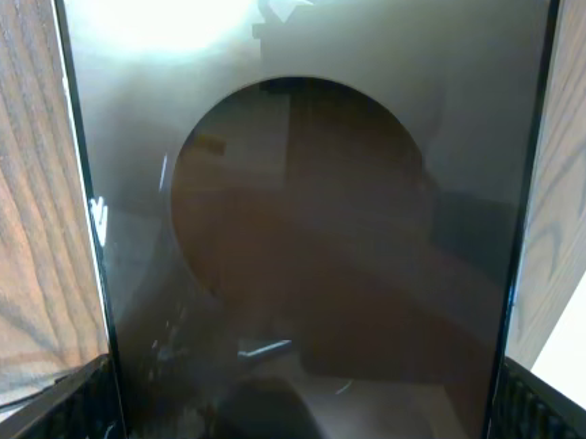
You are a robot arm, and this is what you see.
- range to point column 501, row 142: 2.8 in.
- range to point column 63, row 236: 9.5 in.
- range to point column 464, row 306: 3.1 in.
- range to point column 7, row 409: 11.8 in.
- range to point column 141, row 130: 2.9 in.
